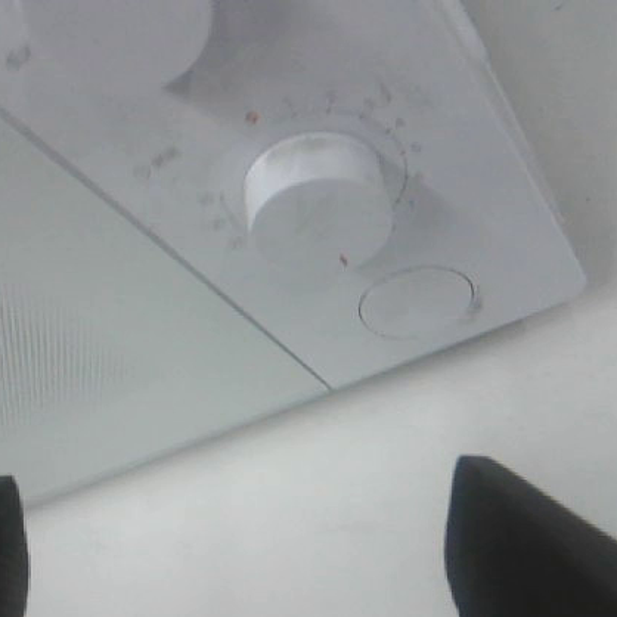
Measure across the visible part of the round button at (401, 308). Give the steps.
Real size ≈ 3.5 cm
Opposite edges: (363, 322), (471, 283)
Apparent size = √((471 - 363)² + (322 - 283)²) = 115 px
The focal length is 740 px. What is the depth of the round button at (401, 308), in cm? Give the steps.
Depth = focal length · real size / apparent size = 740 · 3.5 / 115 = 22.5 cm
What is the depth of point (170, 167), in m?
0.19
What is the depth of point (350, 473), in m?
0.27
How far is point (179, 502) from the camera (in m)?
0.30
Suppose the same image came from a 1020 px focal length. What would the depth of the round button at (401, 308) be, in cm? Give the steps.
Depth = focal length · real size / apparent size = 1020 · 3.5 / 115 = 31.0 cm
